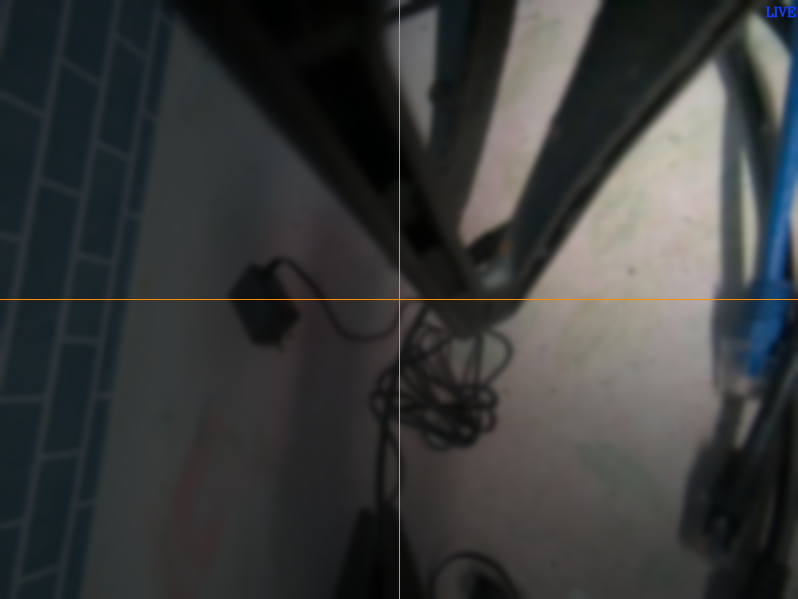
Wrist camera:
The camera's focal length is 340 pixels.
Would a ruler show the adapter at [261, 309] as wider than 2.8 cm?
yes
